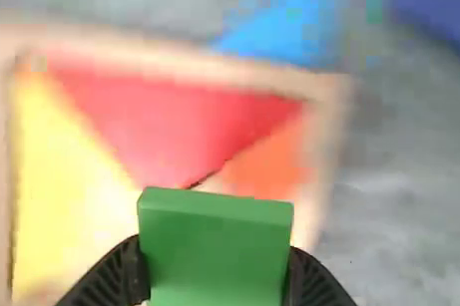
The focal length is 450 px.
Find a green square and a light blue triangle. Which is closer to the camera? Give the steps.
Green square: pixel (215, 248), depth ≈ 11.5 cm
Light blue triangle: pixel (294, 31), depth ≈ 15.6 cm
Comparison: 11.5 < 15.6
Answer: green square
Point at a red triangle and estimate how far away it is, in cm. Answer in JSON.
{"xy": [173, 133], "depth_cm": 16.0}
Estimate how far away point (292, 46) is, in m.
0.157
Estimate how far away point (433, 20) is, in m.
0.150
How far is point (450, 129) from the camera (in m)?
0.161
